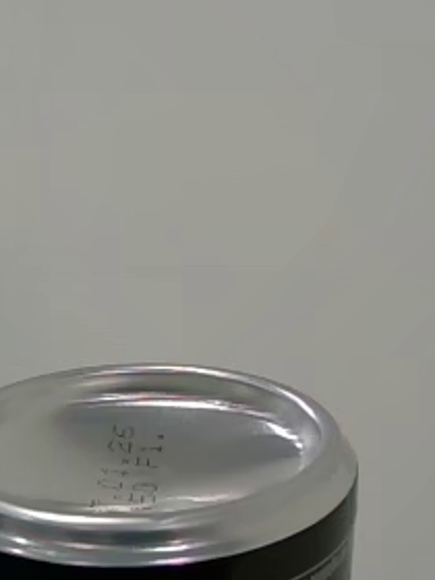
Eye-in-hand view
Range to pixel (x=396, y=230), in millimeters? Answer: 472 mm
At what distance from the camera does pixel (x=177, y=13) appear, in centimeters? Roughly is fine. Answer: 67 cm
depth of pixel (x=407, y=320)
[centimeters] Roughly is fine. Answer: 46 cm
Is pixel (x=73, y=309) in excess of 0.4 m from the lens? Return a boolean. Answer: true
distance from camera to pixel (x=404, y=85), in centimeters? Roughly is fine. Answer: 48 cm
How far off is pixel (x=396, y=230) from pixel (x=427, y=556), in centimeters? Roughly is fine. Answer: 18 cm
